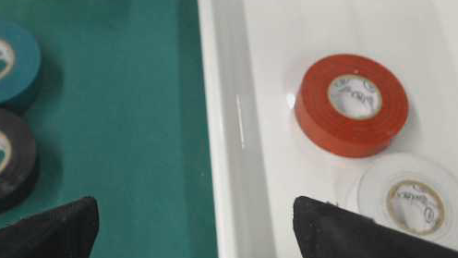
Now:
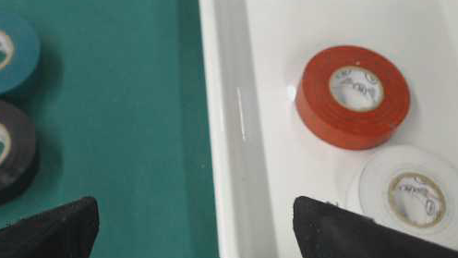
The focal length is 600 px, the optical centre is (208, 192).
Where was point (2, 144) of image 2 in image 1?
[2, 152]
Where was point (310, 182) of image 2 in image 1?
[309, 190]
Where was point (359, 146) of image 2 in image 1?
[358, 154]
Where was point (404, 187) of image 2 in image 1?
[403, 194]
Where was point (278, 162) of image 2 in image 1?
[277, 169]
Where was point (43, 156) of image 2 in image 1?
[44, 164]
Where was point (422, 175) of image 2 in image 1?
[421, 182]
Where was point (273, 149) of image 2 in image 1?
[273, 156]
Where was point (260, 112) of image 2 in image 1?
[260, 120]
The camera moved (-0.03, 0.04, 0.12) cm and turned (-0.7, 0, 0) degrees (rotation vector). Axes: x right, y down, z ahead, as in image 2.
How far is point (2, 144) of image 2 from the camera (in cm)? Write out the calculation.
Match in image 1: (2, 152)
Lens distortion: small
Without the rotation = (2, 152) rotated by (0.7, 0, 0) degrees = (2, 145)
Shift in y = 145 - 144 = 1 px, too small to triangulate
Depth ~ 36.3 cm
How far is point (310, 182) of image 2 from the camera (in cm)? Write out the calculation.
Match in image 1: (309, 190)
Lens distortion: small
Without the rotation = (309, 190) rotated by (0.7, 0, 0) degrees = (309, 183)
Shift in x = 309 - 310 = -1 px, too small to triangulate
Depth ~ 37.7 cm
